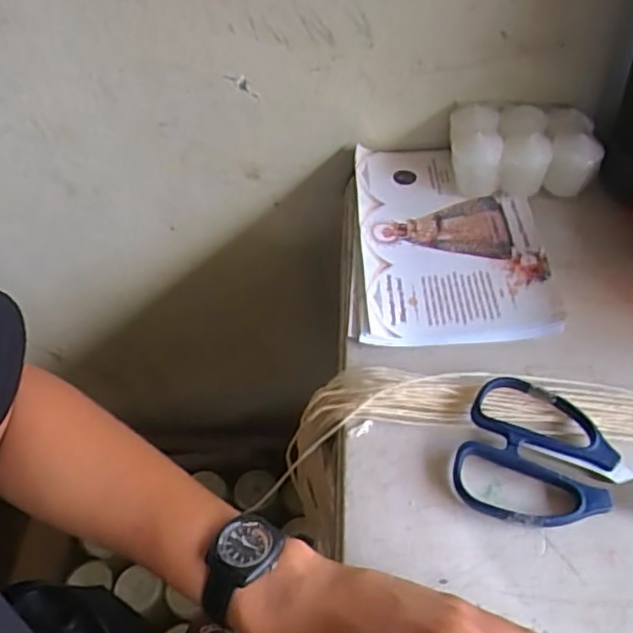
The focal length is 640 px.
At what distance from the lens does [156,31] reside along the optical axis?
0.517m

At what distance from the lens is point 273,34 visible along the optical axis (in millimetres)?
521

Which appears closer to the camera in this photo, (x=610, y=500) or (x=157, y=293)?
(x=610, y=500)

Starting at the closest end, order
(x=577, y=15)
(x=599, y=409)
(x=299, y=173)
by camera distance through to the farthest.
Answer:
(x=599, y=409) → (x=577, y=15) → (x=299, y=173)

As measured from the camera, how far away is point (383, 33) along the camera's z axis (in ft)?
1.736

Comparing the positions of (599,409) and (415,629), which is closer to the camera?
(415,629)

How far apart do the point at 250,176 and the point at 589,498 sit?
417mm

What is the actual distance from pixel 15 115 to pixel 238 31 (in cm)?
22.1

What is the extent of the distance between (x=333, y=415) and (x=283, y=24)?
0.319 meters

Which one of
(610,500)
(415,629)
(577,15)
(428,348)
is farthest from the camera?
(577,15)

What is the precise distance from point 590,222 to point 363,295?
0.671 ft

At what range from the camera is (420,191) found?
55.0cm

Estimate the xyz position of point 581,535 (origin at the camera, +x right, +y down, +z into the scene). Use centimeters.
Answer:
(14.6, 12.1, 35.1)

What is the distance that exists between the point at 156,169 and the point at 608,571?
0.499 m

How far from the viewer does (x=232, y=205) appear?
2.125 feet

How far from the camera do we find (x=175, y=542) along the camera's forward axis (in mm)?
315

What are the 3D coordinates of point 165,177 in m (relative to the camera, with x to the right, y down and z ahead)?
(-0.147, -0.136, 0.619)

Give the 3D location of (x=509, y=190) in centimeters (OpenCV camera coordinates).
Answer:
(16.1, -10.4, 52.9)

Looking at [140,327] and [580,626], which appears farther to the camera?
[140,327]

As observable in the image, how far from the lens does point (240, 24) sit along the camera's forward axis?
51.8cm

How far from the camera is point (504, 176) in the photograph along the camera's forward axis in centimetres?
51.8

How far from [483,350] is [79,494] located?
26.8cm

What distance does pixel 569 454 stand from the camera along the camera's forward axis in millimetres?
368
